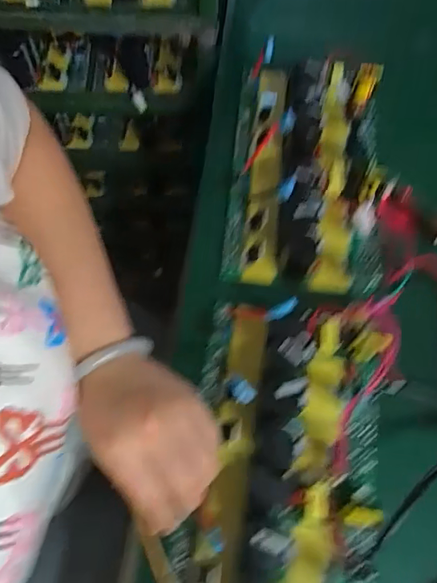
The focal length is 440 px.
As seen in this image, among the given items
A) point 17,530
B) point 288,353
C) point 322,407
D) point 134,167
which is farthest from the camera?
point 134,167

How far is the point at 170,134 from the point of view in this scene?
2.226ft

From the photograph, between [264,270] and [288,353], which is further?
[264,270]

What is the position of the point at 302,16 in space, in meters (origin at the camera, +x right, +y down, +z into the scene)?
(0.100, -0.327, 0.528)

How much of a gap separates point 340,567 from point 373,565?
0.02 m

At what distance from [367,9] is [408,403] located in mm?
458

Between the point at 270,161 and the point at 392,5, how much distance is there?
276mm

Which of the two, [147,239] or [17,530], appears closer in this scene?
[17,530]

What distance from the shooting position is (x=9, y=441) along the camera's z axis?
0.24 m

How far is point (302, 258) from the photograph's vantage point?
352 millimetres

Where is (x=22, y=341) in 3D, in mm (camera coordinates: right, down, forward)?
(-110, 28, 249)

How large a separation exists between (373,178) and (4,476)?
36.2 cm

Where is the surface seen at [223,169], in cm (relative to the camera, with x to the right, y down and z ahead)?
(0.5, -12.0, 43.7)

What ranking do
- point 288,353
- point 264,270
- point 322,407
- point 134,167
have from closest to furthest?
point 288,353 < point 322,407 < point 264,270 < point 134,167

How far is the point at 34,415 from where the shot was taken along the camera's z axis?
0.833ft

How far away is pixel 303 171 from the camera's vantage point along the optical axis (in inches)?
14.52

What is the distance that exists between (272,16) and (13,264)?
441 millimetres

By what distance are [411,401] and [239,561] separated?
0.18 metres

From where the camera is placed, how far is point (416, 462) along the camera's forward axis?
0.34m

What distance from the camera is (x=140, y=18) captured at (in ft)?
1.52

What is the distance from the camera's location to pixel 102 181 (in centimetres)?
78.0

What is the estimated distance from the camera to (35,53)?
56.6cm

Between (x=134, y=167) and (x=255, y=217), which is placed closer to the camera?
(x=255, y=217)
